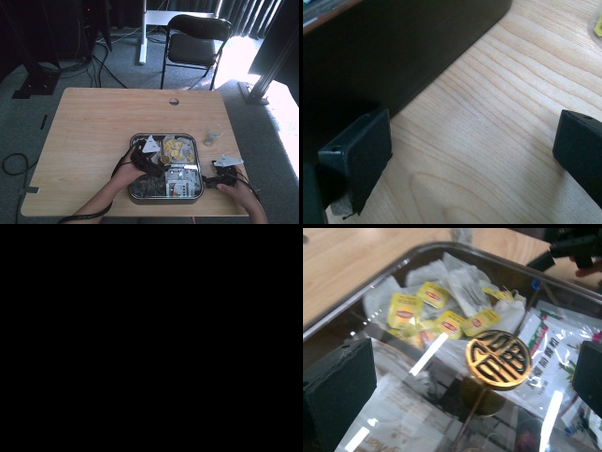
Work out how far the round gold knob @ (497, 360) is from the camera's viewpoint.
around 9.9cm
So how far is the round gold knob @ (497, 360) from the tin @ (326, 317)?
around 12.8cm
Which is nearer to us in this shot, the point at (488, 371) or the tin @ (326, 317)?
the point at (488, 371)
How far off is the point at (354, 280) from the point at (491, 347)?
around 23.3cm
